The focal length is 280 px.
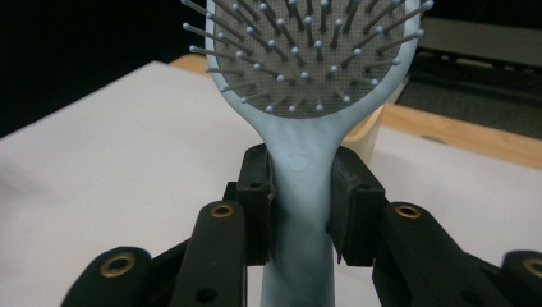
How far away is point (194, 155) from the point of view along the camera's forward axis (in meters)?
0.372

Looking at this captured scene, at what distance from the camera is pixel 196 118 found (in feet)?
1.426

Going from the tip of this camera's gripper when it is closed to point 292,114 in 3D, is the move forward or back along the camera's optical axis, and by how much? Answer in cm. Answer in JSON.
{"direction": "back", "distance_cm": 2.5}

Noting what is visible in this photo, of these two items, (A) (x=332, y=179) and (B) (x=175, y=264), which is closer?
(B) (x=175, y=264)

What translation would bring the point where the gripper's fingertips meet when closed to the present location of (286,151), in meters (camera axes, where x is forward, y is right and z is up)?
(-0.023, -0.004, 0.007)

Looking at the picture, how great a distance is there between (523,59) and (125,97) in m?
1.762

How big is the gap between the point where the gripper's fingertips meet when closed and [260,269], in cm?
17.5

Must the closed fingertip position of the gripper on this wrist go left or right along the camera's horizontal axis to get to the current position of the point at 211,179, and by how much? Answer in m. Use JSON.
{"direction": "left", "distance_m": 0.081}

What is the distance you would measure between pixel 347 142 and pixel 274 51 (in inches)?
5.79

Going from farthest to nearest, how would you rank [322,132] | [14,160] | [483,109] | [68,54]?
[483,109] → [68,54] → [14,160] → [322,132]

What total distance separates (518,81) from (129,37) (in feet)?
6.979

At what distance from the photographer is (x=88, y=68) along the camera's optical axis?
1081mm

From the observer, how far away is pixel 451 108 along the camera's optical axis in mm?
1490

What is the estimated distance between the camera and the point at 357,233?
75mm

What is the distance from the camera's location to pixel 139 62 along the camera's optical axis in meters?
1.286

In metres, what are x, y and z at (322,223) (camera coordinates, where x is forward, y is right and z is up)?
(0.091, 0.017, -0.023)

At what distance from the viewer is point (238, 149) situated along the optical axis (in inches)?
14.91

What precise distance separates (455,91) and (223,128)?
1.682m

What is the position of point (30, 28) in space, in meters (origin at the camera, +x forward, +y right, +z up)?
(0.876, -0.763, 0.394)

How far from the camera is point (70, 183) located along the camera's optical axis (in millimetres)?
342

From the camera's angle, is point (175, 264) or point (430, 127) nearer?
point (175, 264)

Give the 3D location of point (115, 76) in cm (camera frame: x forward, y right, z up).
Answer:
(119.4, -66.9, 33.3)

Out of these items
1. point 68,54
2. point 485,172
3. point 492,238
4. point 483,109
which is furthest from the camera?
point 483,109

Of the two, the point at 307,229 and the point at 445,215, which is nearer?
the point at 307,229

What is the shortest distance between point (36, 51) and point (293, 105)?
1.175 meters

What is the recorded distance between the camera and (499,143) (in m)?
0.396

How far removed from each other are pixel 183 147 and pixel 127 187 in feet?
0.287
